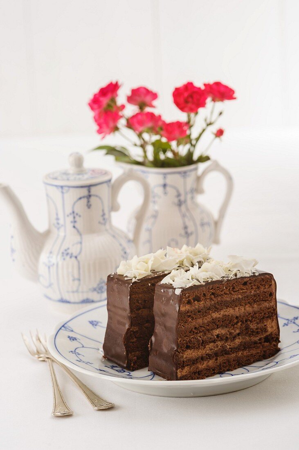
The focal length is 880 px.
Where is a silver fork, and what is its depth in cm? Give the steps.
Location: (78, 382)
Endpoints: (33, 340), (106, 409)
Apparent size = sqrt((106 - 33)^2 + (409 - 340)^2) = 100 px
True size: about 8.1 cm
Distance from the camera = focal length * true size / apparent size = 880 * 8.1 / 100 = 71.3 cm
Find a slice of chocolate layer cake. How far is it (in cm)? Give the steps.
Location: (213, 320)
Endpoints: (149, 356), (275, 286)
Apparent size = sqrt((275 - 149)^2 + (356 - 286)^2) = 144 px
True size: about 11.5 cm
Distance from the camera = focal length * true size / apparent size = 880 * 11.5 / 144 = 70.3 cm
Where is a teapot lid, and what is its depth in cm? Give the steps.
Location: (77, 174)
Endpoints: (45, 175), (110, 173)
Apparent size = sqrt((110 - 45)^2 + (175 - 173)^2) = 65 px
True size: about 6.6 cm
Distance from the camera = focal length * true size / apparent size = 880 * 6.6 / 65 = 89.4 cm
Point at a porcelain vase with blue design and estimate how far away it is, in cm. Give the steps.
Location: (180, 207)
Endpoints: (142, 254), (216, 161)
Apparent size = sqrt((216 - 142)^2 + (254 - 161)^2) = 119 px
True size: about 13.1 cm
Distance from the camera = focal length * true size / apparent size = 880 * 13.1 / 119 = 96.9 cm
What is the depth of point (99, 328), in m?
0.779
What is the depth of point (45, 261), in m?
0.884
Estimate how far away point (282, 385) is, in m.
0.695
